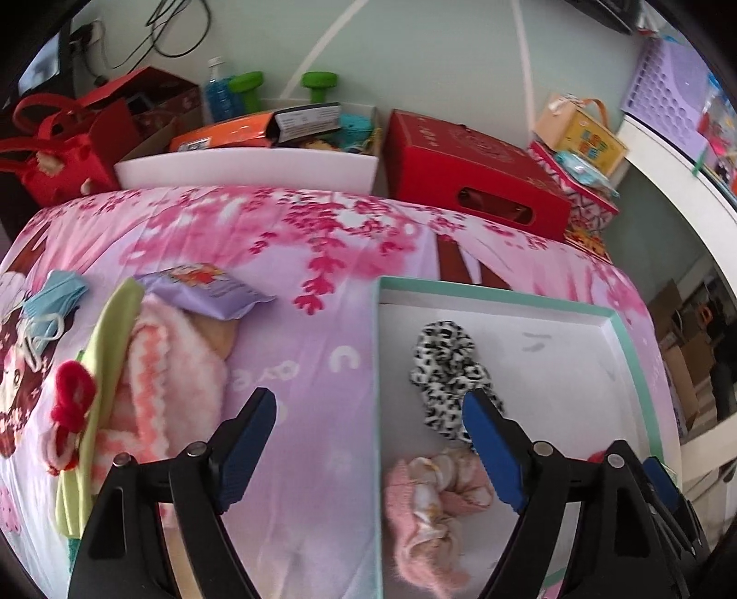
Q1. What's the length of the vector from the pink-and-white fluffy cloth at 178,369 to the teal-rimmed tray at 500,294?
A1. Approx. 24.8 centimetres

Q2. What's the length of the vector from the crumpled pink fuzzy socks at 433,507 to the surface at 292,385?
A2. Approx. 11.5 centimetres

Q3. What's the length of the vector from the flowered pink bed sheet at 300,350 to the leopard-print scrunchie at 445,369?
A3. Approx. 9.9 centimetres

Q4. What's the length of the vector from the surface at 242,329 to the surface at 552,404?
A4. Approx. 25.8 centimetres

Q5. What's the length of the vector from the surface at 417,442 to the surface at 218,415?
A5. Approx. 12.5 centimetres

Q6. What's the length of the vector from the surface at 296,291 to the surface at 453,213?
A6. Approx. 23.0 centimetres

